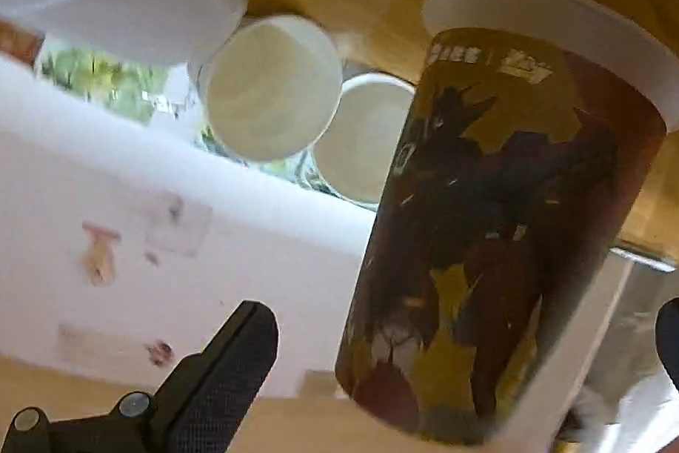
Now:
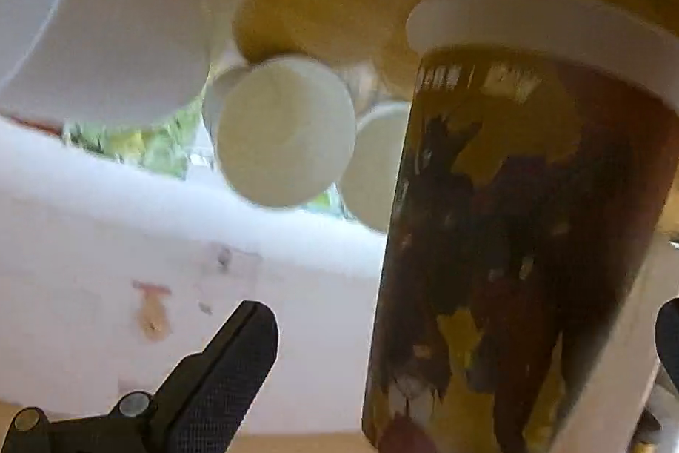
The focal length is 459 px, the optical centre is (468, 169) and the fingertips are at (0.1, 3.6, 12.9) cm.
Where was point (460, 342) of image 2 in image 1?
[450, 296]
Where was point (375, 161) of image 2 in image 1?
[351, 128]
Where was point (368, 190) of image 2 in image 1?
[341, 156]
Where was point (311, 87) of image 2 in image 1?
[304, 49]
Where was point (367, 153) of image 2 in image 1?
[342, 119]
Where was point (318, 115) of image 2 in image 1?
[307, 77]
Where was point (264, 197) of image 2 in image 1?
[243, 148]
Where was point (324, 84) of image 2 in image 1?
[317, 48]
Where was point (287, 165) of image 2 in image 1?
[268, 122]
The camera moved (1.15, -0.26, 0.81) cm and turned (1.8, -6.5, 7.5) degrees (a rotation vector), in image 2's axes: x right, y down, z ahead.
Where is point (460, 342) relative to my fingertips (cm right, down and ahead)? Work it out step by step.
Same point in image 1: (450, 296)
Lens distortion: small
With the camera's turn undone = (450, 296) rotated by (-1.8, 6.5, -7.5) degrees = (520, 310)
Parallax in x = 520 - 460 = 60 px
Pixels from centre = 520 - 468 = 52 px
Depth = (focal length * move right - pixels from centre * move ahead) / parallax = (459 * 1.15 - 52 * 0.81) / 60 = (527.85 - 42.12) / 60 = 485.73 / 60 = 8.1 cm
Right of the camera ~ -0.1 cm
Down from the camera ~ 3.2 cm
Offset = (right, down, depth) - fingertips = (-0.1, 3.2, 8.1) - (0.1, 3.6, 12.9) = (-0.2, -0.4, -4.8) cm
Would closing now pinch that exact spot? maybe
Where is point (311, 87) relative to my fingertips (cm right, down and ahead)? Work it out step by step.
Same point in image 1: (304, 49)
Lens distortion: too large to triangulate
Depth by eye ~ 18.6 cm
Right of the camera ~ -6.7 cm
Down from the camera ~ -3.5 cm
Offset = (right, down, depth) - fingertips = (-6.7, -3.5, 18.6) - (0.1, 3.6, 12.9) = (-6.8, -7.1, 5.7) cm
Would closing now pinch that exact spot? no
